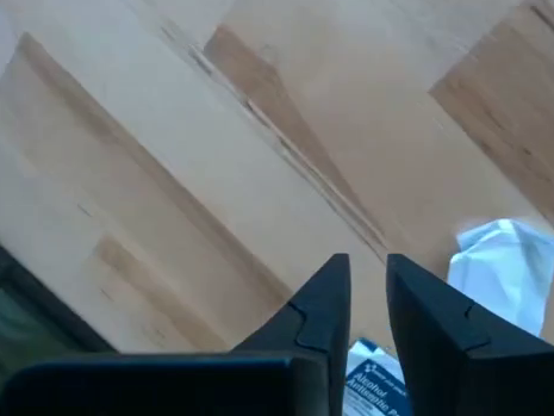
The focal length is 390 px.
If a sheet slid horizontally across the camera's lens and covered the crumpled white packet at pixel (x=505, y=273) before the printed square packet at pixel (x=374, y=386), which side did it come in from, right or left?
=> Right
If the camera image is displayed rotated a half-turn, which side, left or right, would the crumpled white packet at pixel (x=505, y=273) be on relative to the printed square packet at pixel (x=374, y=386)?
=> Left
Discarding the one that sits higher in the picture, which of the printed square packet at pixel (x=374, y=386) or the crumpled white packet at pixel (x=505, y=273) is kept?
=> The printed square packet
